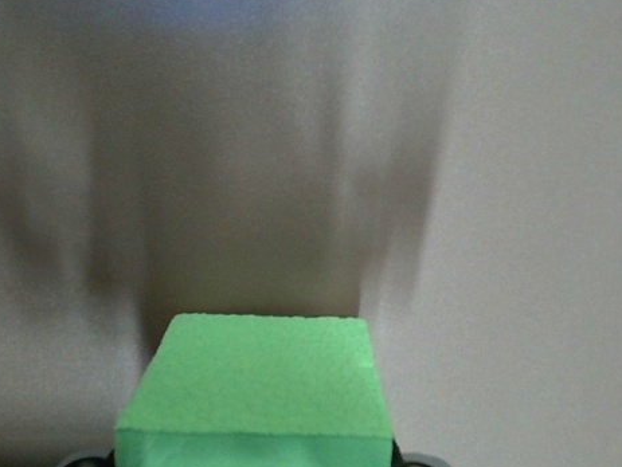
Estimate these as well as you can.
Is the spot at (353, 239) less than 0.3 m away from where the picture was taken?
Yes.
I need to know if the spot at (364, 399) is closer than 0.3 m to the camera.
Yes.
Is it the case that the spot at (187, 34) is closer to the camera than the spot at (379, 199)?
Yes.
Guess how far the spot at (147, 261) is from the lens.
Approximately 0.155 m.
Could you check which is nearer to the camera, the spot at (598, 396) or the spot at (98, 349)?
The spot at (98, 349).
